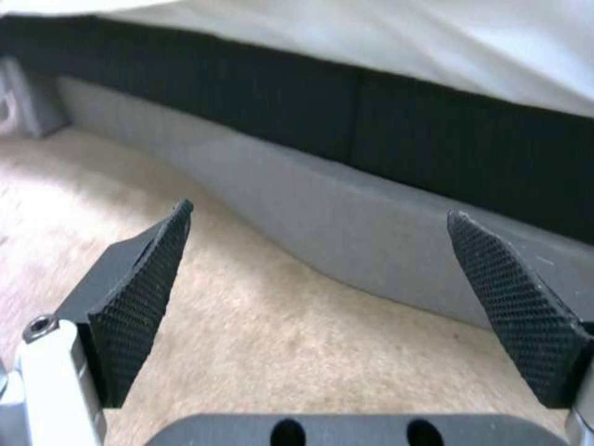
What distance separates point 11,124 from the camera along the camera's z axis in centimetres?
85.7

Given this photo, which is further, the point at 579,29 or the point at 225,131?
the point at 225,131

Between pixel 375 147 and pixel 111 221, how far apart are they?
1.855 ft

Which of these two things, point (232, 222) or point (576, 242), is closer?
point (576, 242)

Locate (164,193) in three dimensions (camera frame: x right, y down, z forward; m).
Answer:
(-0.327, -0.054, 0.725)

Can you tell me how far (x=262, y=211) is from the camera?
646 mm

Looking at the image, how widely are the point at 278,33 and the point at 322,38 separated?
0.071m

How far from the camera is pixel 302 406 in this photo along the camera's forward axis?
0.442 meters

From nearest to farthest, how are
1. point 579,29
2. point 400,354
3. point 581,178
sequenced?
point 579,29 → point 581,178 → point 400,354

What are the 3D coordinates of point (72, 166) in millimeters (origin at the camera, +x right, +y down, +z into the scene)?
(-584, -110, 761)

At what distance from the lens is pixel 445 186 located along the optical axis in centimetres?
46.8

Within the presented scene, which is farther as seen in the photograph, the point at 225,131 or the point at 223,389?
the point at 225,131

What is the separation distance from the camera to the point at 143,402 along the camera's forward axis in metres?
0.422

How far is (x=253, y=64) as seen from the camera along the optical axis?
0.511m

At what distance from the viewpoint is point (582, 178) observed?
1.288 feet

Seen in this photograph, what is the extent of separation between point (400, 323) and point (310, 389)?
19.8cm

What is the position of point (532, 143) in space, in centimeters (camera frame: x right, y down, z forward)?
(31.6, -8.1, 39.9)

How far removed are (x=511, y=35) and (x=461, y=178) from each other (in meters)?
0.157

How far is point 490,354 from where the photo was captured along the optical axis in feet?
1.700

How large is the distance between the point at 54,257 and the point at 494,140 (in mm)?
773

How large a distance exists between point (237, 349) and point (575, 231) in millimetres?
520

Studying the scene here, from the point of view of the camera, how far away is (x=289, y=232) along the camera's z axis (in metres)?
0.624

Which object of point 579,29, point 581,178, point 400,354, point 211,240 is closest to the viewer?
point 579,29
